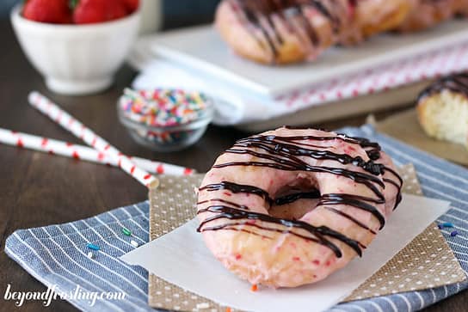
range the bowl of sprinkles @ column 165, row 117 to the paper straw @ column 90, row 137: 4.8cm
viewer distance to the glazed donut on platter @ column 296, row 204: 58.4cm
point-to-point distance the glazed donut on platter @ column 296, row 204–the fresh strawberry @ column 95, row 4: 24.4cm
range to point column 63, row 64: 76.3cm
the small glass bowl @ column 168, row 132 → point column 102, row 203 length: 7.5cm
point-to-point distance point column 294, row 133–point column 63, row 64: 23.7cm
